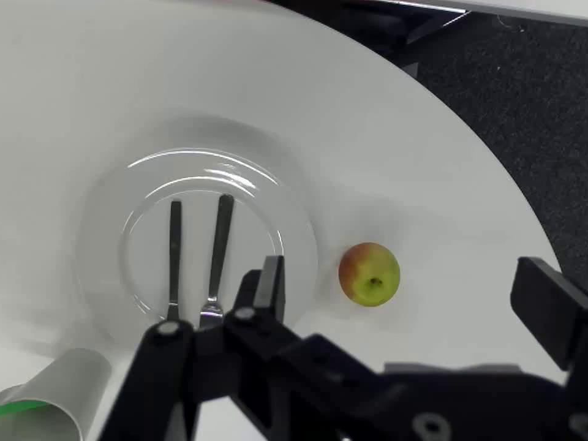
What is the depth value of pixel 54,345 in mm?
approx. 495 millimeters
Can you tell how far pixel 246,154 is from the camera in mm?
approx. 445 millimeters
Pixel 162,69 is how far from the camera in mm?
approx. 423 millimeters
What depth would a depth sensor at the camera report for pixel 226,152 in mm?
approx. 439 millimeters
